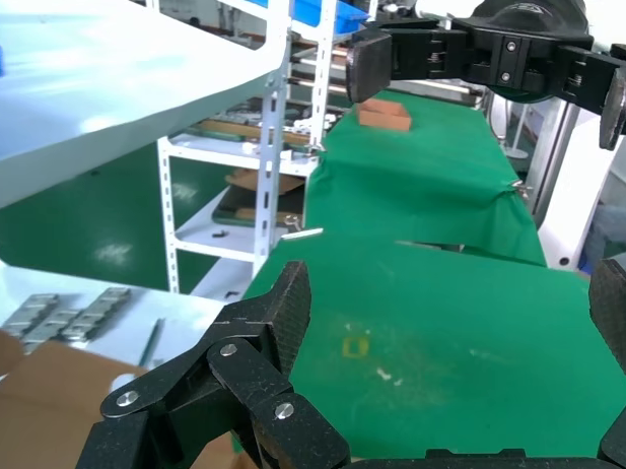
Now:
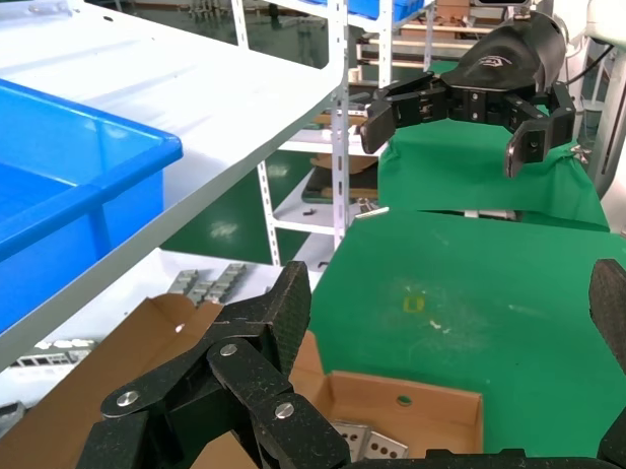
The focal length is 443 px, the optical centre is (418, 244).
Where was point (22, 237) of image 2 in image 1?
out of view
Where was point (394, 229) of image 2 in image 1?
[330, 254]
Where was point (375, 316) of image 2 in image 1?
[307, 362]
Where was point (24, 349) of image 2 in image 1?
out of view
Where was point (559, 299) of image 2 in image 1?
[525, 344]
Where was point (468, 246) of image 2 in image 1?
[417, 277]
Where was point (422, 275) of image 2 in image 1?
[365, 310]
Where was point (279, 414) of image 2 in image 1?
on the gripper
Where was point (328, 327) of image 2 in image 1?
hidden
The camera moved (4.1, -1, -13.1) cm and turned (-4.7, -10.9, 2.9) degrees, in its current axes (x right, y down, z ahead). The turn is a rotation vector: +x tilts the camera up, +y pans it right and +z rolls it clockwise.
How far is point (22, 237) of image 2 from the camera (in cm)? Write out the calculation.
Match in image 1: out of view, so can't triangulate
Estimated depth ≈ 22.7 cm
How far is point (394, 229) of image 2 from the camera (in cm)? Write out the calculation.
Match in image 1: (330, 254)
Lens distortion: small
With the camera's turn undone = (330, 254) rotated by (4.7, 10.9, -2.9) degrees = (415, 220)
Shift in x = 415 − 394 = 21 px
Pixels from centre = 415 − 418 = -3 px
Depth = (focal length × move right − pixels from centre × move ahead) / shift = (443 × 4.1 − (-3) × (-13.1)) / 21 = (1816.3 − 39.3) / 21 = 1777 / 21 = 84.6 cm
